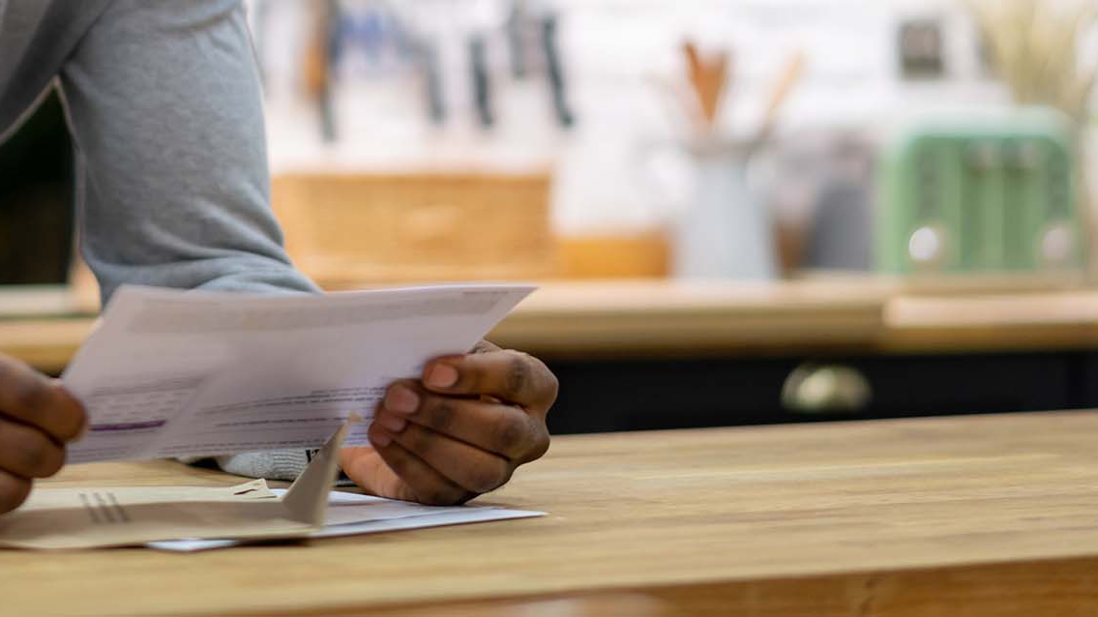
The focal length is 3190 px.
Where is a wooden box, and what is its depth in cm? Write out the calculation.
Pixel: (417, 224)
Edge pixels: (279, 221), (550, 229)
Span in pixels = √((550 - 279)² + (229 - 221)²) = 271 px
Real span ≈ 33.1 cm
Distance from the camera = focal length × real span / span in pixels = 3190 × 33.1 / 271 = 389.6 cm
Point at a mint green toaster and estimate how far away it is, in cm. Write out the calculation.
Pixel: (979, 197)
Edge pixels: (873, 212), (1076, 185)
Span in pixels = √((1076 - 873)² + (212 - 185)²) = 205 px
Real span ≈ 26.3 cm
Distance from the camera = focal length × real span / span in pixels = 3190 × 26.3 / 205 = 409.3 cm
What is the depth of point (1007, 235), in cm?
411.7
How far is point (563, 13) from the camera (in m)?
4.30
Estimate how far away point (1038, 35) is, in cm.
446.7
